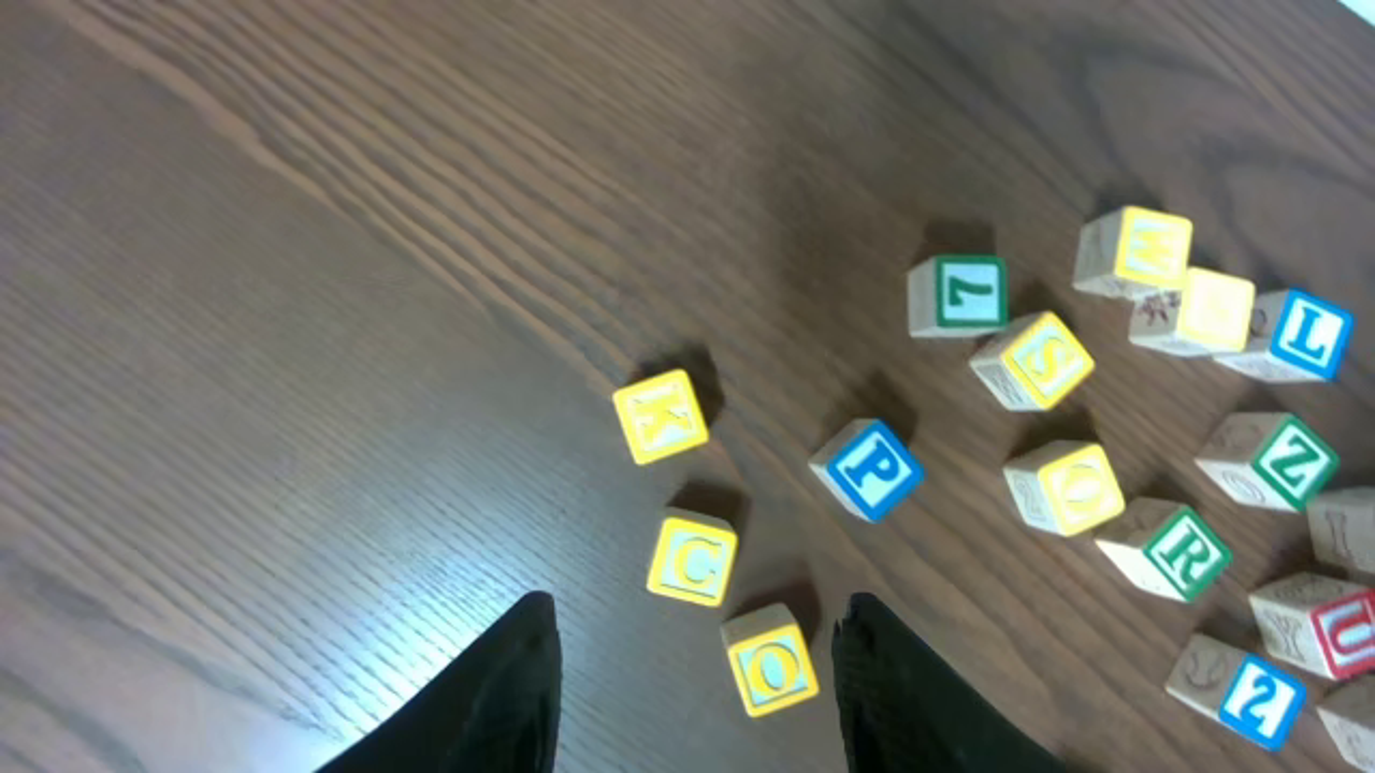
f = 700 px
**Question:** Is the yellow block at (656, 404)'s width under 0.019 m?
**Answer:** No.

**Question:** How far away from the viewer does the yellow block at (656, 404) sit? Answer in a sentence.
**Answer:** It's roughly 0.271 m from the lens.

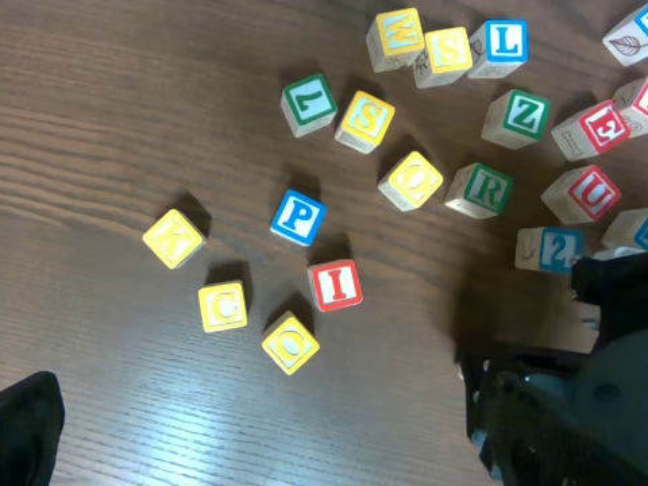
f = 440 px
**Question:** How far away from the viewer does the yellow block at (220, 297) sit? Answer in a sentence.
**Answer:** It's roughly 0.296 m from the lens.

